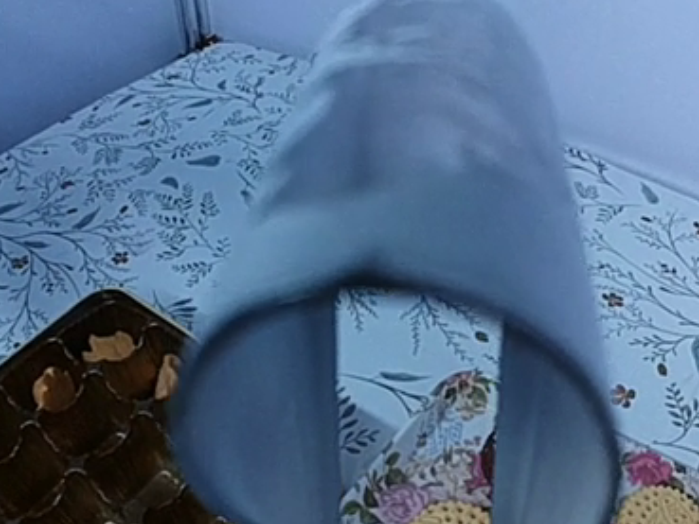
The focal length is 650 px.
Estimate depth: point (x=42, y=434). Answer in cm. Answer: 28.6
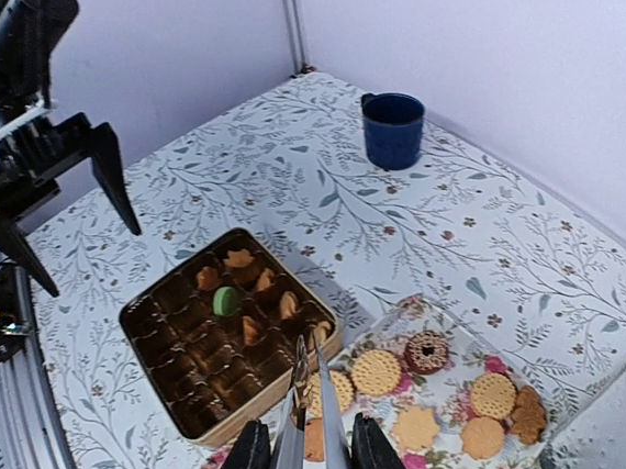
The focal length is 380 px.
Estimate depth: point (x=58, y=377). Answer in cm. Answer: 37.8
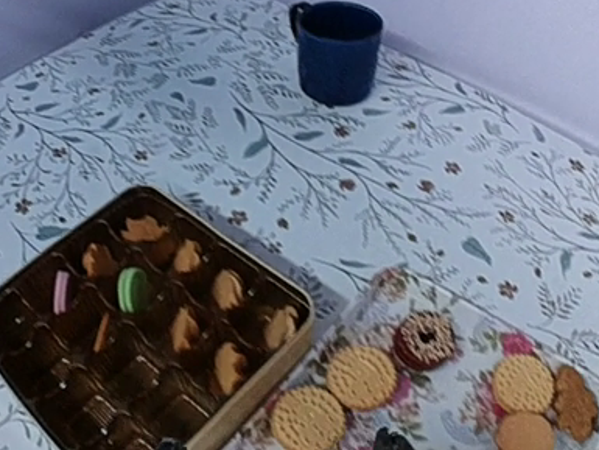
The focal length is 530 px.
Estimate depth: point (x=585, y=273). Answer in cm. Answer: 42.1
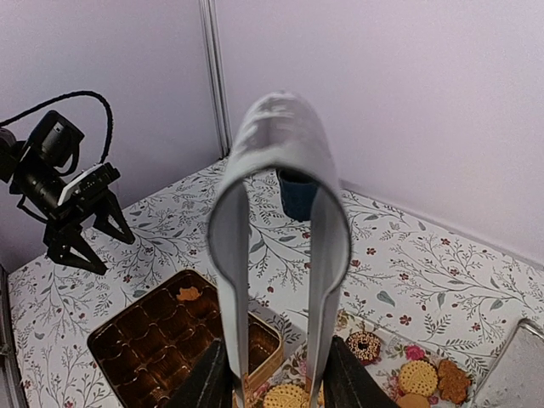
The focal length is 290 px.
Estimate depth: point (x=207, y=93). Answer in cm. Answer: 78.5
